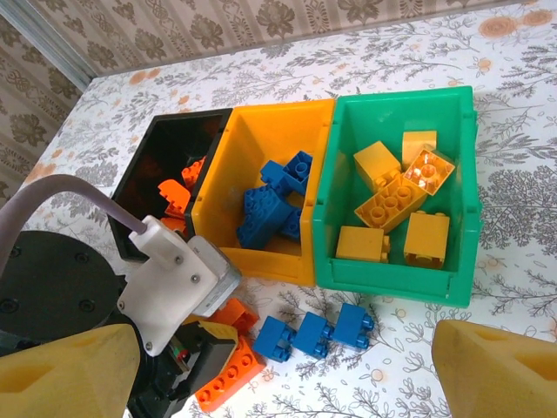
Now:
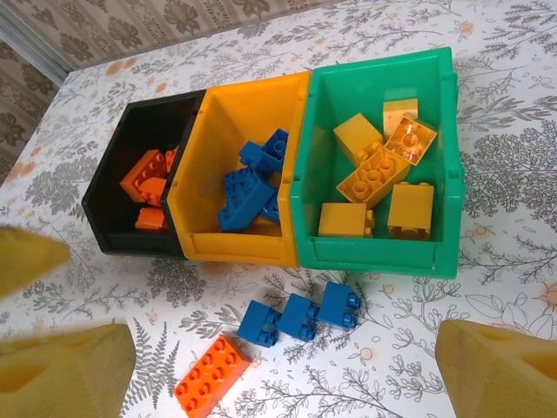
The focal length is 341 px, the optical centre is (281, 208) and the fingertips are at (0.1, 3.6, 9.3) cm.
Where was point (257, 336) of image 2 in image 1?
[272, 351]
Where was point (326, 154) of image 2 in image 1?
[345, 178]
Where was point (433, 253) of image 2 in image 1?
[448, 283]
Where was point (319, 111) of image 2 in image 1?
[342, 137]
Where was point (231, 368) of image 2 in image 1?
[246, 370]
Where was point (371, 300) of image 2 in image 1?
[383, 323]
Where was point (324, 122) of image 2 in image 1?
[345, 147]
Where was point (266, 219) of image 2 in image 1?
[285, 237]
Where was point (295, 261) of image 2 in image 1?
[313, 281]
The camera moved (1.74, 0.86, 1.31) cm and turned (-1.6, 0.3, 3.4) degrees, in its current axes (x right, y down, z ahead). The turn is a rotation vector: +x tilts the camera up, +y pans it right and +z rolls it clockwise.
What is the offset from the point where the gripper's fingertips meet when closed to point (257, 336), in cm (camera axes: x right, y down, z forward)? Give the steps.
In image 1: (272, 351)
Lens distortion: small
Without the rotation = (272, 351) rotated by (1.6, -0.3, -3.4) degrees = (278, 340)
Parallax in x = 278 - 257 = 21 px
Pixels from centre = 278 - 281 = -3 px
Depth = (focal length · move right - pixels from centre · move ahead) / parallax = (341 · 1.74 - (-3) · 1.31) / 21 = (593.34 - (-3.93)) / 21 = 597.27 / 21 = 28.4 cm
Right of the camera = (x - centre x) · depth / focal length = (257 - 281) · 28.4 / 341 = -2.0 cm
Down from the camera = (y - centre y) · depth / focal length = (336 - 208) · 28.4 / 341 = 10.7 cm
From the fingertips = (right, down, depth) - fingertips = (-2.0, 10.7, 28.4) - (0.1, 3.6, 9.3) = (-2.1, 7.1, 19.1) cm
Is that point where the fingertips would close? no
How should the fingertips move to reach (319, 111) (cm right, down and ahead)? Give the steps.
In image 1: (342, 137)
Lens distortion: small
Without the rotation = (342, 137) rotated by (1.6, -0.3, -3.4) degrees = (336, 124)
Parallax in x = 336 - 319 = 17 px
Pixels from centre = 336 - 281 = 55 px
Depth = (focal length · move right - pixels from centre · move ahead) / parallax = (341 · 1.74 - 55 · 1.31) / 17 = (593.34 - 72.05) / 17 = 521.29 / 17 = 30.7 cm
Right of the camera = (x - centre x) · depth / focal length = (319 - 281) · 30.7 / 341 = 3.4 cm
Down from the camera = (y - centre y) · depth / focal length = (111 - 208) · 30.7 / 341 = -8.7 cm
From the fingertips = (right, down, depth) - fingertips = (3.4, -8.7, 30.7) - (0.1, 3.6, 9.3) = (3.3, -12.3, 21.4) cm
Is that point where the fingertips would close? no
